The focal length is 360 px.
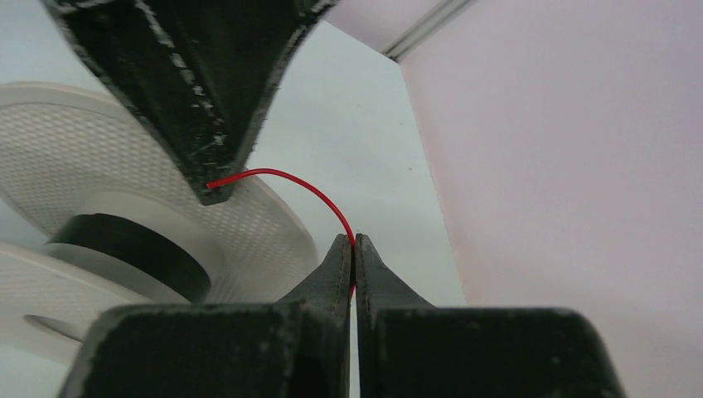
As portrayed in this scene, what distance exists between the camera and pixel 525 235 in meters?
0.576

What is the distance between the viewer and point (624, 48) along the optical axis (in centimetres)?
50.5

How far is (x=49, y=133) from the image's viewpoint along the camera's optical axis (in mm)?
149

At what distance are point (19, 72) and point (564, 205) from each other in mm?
648

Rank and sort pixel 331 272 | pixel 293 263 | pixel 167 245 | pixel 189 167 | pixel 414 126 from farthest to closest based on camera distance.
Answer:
1. pixel 414 126
2. pixel 293 263
3. pixel 167 245
4. pixel 189 167
5. pixel 331 272

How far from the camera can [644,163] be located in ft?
1.566

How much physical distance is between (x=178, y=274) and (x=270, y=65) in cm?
11.2

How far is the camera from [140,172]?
15.7 cm

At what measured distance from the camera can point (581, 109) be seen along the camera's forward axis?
0.537 meters

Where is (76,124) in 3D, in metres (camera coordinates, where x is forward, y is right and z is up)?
(0.144, -0.113, 0.031)

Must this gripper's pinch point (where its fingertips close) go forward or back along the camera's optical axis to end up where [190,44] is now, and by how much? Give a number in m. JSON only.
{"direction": "back", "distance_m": 0.041}

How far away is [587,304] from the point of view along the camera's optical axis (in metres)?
0.508

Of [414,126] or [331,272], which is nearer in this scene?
[331,272]

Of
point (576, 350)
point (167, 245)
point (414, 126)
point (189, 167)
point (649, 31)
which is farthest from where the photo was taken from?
point (414, 126)

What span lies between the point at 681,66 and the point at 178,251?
621 millimetres

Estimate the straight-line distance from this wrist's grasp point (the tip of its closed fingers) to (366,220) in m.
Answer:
0.351

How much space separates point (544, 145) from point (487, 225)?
15.8 cm

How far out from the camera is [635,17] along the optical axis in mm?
500

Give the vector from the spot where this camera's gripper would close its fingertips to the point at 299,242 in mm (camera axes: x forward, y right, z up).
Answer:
(30, -27, -4)

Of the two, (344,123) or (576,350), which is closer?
(576,350)

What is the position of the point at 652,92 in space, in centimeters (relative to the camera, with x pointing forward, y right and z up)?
(48.0, 40.5, 14.7)

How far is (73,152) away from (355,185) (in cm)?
38.2

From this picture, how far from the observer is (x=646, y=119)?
0.481 meters

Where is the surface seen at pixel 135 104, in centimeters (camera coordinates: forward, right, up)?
(11.4, -7.1, 3.1)

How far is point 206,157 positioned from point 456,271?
565 mm

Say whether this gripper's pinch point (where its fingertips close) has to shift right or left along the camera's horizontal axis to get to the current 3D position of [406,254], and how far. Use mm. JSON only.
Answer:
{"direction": "right", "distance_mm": 80}

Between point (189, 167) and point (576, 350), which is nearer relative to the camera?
point (576, 350)
